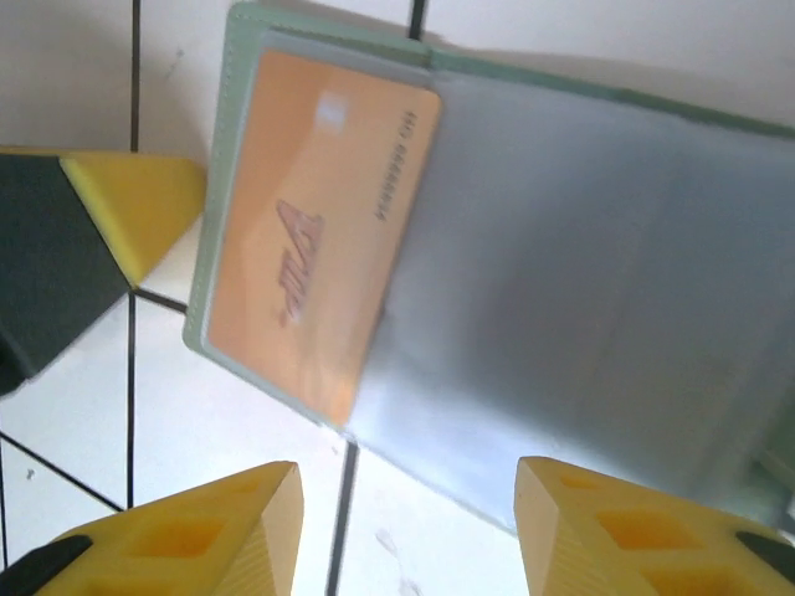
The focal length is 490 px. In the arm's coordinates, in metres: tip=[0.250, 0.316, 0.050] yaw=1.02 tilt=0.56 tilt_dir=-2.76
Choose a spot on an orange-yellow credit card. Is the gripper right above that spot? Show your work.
Orange-yellow credit card: pixel (338, 137)
Spot straight below the gripper: (465, 424)
Error right in the picture ≈ -0.033 m
Error up in the picture ≈ 0.073 m
Picture right, in the arm's axes = (cos(yaw), sin(yaw)) = (cos(1.02), sin(1.02)) = (0.523, 0.852)
Picture up, in the arm's axes = (-sin(yaw), cos(yaw)) = (-0.852, 0.523)
Move = error right × picture right + error up × picture up = -0.033 × (0.523, 0.852) + 0.073 × (-0.852, 0.523) = (-0.079, 0.010) m
Target = tip + move = (0.250, 0.316) + (-0.079, 0.010) = (0.171, 0.326) m
Length of the move = √((-0.079)² + 0.010²) = 0.080 m
Lined up (within 0.02 m)? 0.080 ≥ 0.02, so no
